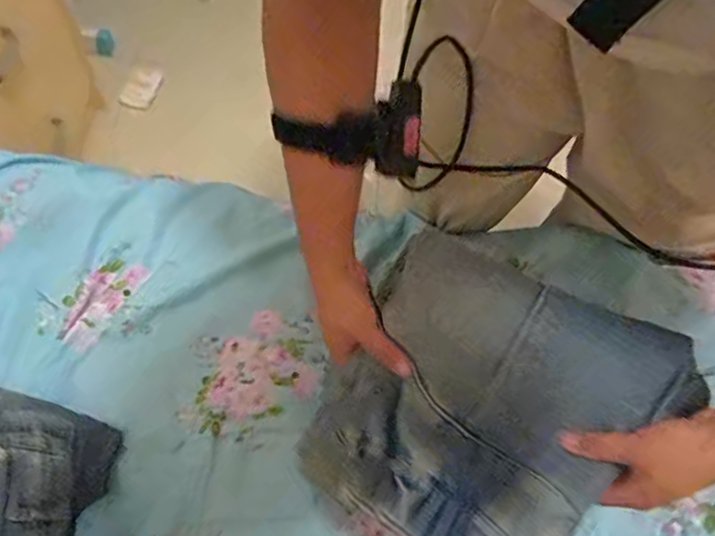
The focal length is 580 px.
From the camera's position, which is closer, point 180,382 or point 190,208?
point 180,382

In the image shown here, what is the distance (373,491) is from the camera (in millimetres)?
394

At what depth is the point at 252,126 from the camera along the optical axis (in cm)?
125.9

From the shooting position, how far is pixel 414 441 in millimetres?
417

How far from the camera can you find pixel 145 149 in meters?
1.193

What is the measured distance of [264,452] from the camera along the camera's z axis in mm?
545

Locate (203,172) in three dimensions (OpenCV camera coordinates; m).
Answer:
(-0.329, -0.195, 1.231)

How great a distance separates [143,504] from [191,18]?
3.733ft

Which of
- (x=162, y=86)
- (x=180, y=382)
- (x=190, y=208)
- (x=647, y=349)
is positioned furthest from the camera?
(x=162, y=86)

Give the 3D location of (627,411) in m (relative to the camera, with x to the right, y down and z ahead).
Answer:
(0.186, 0.102, 0.409)

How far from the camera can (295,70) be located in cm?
40.2

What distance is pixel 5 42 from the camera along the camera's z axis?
0.851 m

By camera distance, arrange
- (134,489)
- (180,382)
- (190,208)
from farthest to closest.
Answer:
(190,208), (180,382), (134,489)

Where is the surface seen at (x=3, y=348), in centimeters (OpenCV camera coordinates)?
(-36.1, 8.2, 55.3)

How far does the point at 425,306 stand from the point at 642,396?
16.5 cm

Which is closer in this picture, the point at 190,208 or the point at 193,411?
the point at 193,411

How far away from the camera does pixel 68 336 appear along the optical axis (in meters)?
0.566

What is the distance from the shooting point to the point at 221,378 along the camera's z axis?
573mm

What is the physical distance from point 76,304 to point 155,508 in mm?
227

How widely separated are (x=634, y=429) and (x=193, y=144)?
3.431ft

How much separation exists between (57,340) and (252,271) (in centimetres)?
21.3

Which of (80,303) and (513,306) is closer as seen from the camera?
(513,306)

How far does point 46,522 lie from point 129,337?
193 millimetres
